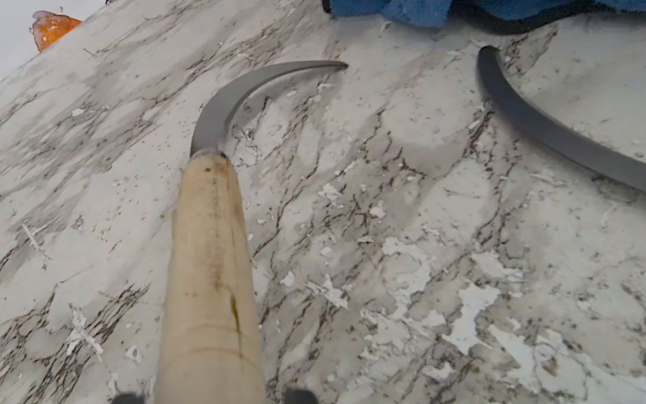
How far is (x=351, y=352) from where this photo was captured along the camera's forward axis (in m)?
0.212

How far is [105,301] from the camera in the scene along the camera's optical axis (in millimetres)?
247

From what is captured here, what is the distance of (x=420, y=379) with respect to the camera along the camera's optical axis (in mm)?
202

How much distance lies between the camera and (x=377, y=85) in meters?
0.302

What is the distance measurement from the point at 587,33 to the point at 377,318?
18.0 cm

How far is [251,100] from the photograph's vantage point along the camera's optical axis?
318 millimetres

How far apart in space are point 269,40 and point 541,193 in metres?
0.195

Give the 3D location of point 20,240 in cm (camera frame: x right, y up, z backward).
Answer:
(-18.0, -2.4, -28.5)

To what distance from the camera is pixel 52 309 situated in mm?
249

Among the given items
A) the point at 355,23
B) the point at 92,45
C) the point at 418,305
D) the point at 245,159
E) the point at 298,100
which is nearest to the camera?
the point at 418,305

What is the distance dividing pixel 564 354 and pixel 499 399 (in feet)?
0.085

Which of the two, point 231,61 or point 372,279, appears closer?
point 372,279

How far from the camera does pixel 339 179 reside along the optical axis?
265 millimetres

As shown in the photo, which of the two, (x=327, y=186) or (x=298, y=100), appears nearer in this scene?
(x=327, y=186)

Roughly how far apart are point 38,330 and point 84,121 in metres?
0.159

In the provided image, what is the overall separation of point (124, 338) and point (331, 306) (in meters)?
0.094

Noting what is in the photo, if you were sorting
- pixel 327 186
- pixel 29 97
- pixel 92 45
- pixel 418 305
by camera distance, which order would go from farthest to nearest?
1. pixel 92 45
2. pixel 29 97
3. pixel 327 186
4. pixel 418 305

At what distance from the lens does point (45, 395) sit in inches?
8.74

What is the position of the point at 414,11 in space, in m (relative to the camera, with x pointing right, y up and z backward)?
(0.048, 0.097, -0.290)

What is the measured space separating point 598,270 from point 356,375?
0.092 meters

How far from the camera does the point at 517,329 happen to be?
20.8 centimetres

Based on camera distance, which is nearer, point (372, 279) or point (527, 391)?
point (527, 391)

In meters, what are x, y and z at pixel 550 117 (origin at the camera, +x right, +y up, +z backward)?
(0.095, 0.037, -0.255)
